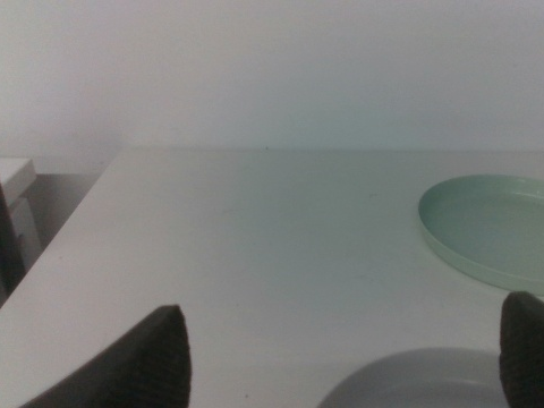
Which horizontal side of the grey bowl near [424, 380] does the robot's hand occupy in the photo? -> Left.
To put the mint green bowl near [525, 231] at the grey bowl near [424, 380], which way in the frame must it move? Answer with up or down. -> Down.
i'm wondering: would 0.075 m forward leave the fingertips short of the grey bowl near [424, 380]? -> Yes.
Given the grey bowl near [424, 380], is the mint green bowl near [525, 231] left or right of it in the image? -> Right.
